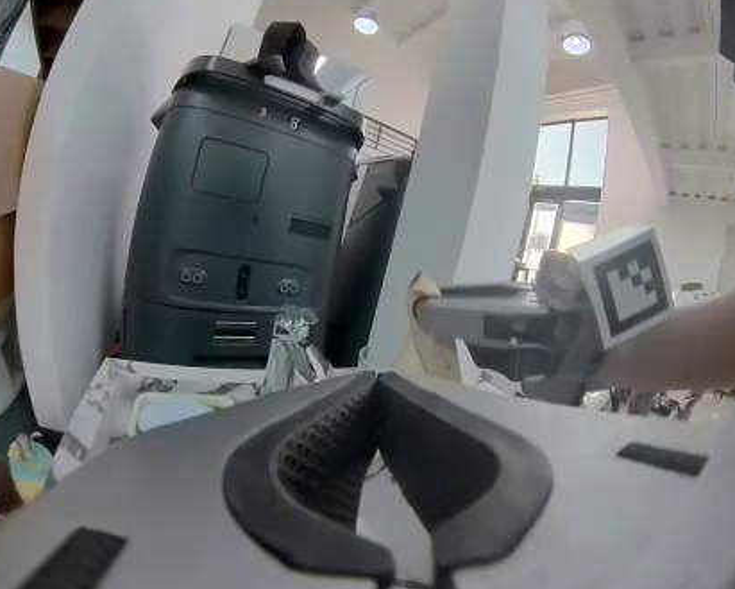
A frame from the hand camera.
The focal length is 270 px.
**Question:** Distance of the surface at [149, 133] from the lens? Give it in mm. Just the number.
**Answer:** 653

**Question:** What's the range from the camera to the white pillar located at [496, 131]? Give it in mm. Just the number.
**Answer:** 445

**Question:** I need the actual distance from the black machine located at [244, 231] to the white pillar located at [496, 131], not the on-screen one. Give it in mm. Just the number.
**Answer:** 597

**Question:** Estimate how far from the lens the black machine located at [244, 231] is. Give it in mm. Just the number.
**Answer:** 582

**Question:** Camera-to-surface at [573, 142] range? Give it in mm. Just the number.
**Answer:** 4115

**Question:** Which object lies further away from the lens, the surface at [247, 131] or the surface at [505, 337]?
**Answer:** surface at [247, 131]

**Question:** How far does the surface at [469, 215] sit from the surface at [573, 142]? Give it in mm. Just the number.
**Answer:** 6160

